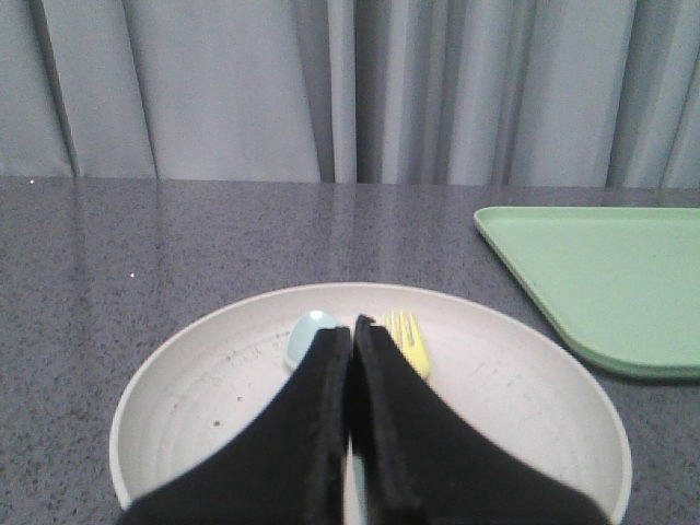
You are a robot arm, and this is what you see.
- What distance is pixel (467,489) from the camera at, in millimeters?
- 60 mm
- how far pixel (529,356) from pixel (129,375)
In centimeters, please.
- 20.2 cm
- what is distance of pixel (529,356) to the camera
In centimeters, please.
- 26.5 cm
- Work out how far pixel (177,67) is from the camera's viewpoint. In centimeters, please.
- 60.4 cm
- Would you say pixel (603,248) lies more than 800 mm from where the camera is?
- no
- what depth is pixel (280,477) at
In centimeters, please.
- 6.3 cm
